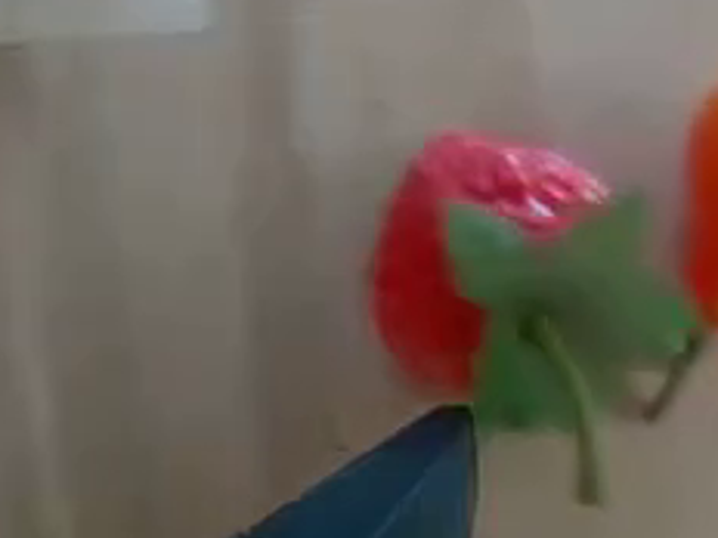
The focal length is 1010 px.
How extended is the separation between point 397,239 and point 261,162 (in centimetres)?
3.1

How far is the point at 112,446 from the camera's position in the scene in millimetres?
133

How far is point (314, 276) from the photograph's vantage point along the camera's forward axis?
5.42 inches

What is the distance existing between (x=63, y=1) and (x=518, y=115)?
0.204ft

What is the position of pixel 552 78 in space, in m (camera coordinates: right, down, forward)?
(0.028, -0.028, 0.144)

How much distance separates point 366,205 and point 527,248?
0.038 metres

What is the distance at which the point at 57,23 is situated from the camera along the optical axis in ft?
0.477

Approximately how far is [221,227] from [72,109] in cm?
2.4

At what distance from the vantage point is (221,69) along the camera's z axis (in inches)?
5.67

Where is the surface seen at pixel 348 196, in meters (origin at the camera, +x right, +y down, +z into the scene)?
(-0.001, -0.010, 0.140)

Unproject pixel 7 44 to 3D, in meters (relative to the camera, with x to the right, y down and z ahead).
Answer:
(-0.044, -0.029, 0.145)

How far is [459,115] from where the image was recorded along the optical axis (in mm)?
143

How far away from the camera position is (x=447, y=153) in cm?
12.2

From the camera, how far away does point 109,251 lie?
0.455ft

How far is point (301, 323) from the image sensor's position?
0.448ft

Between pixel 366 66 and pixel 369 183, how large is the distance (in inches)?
0.68

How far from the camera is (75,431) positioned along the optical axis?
134 mm

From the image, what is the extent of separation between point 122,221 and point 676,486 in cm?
8.1
